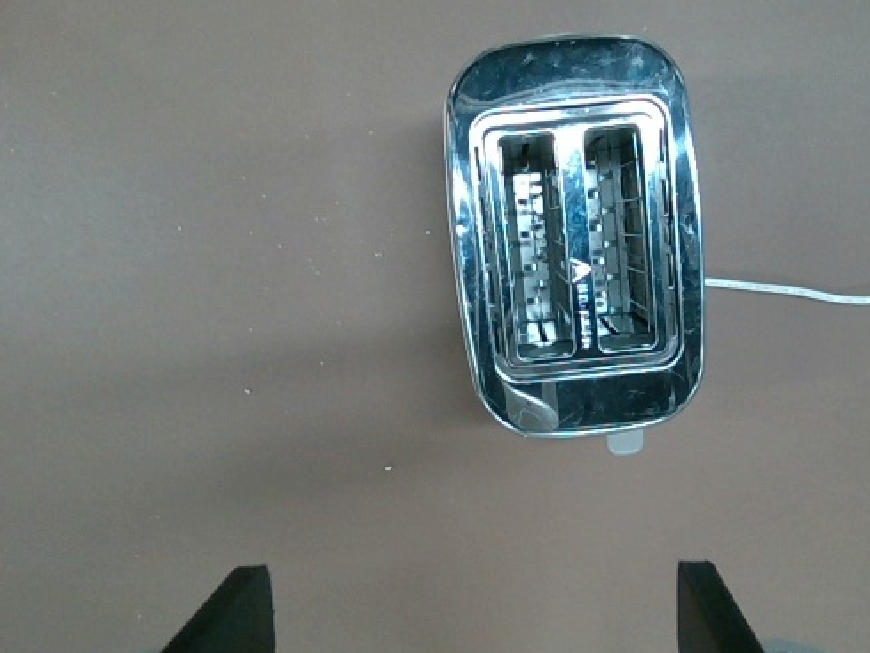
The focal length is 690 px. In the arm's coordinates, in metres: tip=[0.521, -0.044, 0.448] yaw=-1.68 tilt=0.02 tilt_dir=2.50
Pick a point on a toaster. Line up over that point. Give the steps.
Toaster: at (574, 309)
Spot straight below the gripper: (504, 361)
Offset right in the picture ≈ 0.045 m
Offset up in the picture ≈ 0.031 m
Picture right, in the arm's axes = (cos(yaw), sin(yaw)) = (cos(-1.68), sin(-1.68)) = (-0.109, -0.994)
Picture up, in the arm's axes = (-sin(yaw), cos(yaw)) = (0.994, -0.109)
Move = offset right · picture right + offset up · picture up = 0.045 · (-0.109, -0.994) + 0.031 · (0.994, -0.109) = (0.026, -0.048) m
Target = tip + move = (0.521, -0.044) + (0.026, -0.048) = (0.547, -0.092) m
Distance to move = √(0.026² + (-0.048)²) = 0.055 m
Lined up before moving (within 0.02 m)? 0.055 ≥ 0.02, so no
